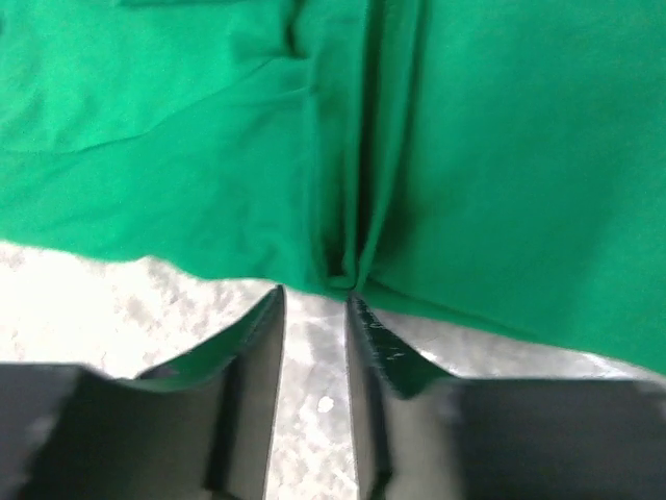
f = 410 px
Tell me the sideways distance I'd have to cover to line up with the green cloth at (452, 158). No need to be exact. Right: 5 centimetres.
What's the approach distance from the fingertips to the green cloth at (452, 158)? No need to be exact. 4 centimetres.
